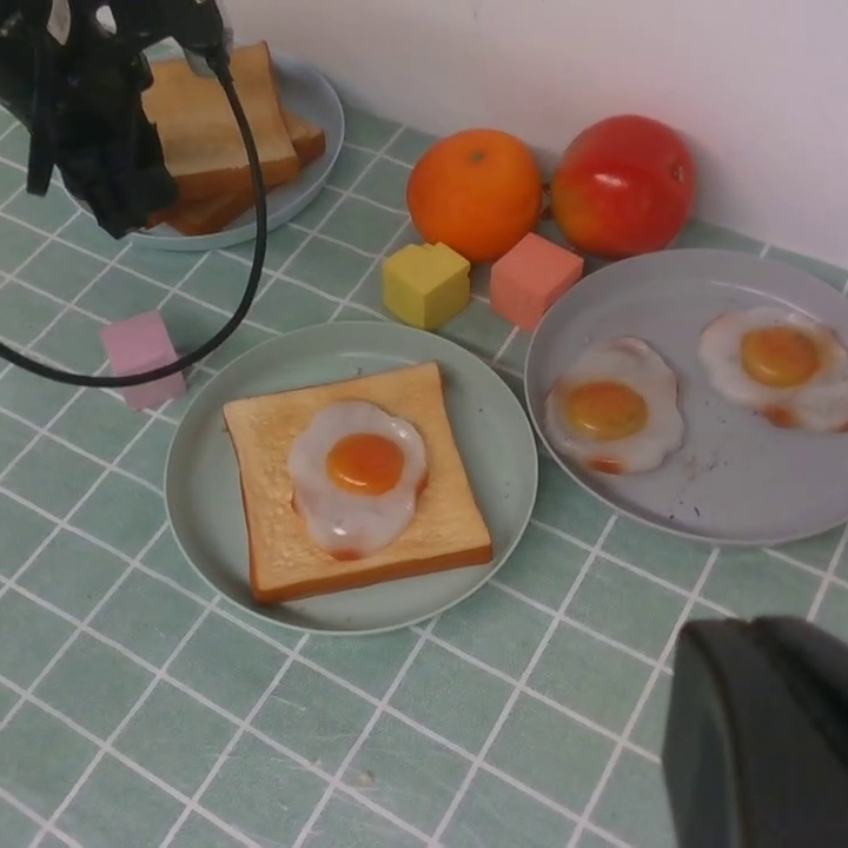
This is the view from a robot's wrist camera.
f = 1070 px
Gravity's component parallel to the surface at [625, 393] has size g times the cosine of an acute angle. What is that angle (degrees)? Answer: 83°
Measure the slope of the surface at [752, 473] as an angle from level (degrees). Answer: 1°
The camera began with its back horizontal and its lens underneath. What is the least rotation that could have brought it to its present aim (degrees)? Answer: 37°
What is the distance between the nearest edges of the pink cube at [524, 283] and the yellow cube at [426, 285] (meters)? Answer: 0.013m
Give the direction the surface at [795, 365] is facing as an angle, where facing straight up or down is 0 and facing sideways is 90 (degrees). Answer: 9°
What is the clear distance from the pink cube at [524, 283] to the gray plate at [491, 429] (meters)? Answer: 0.039m
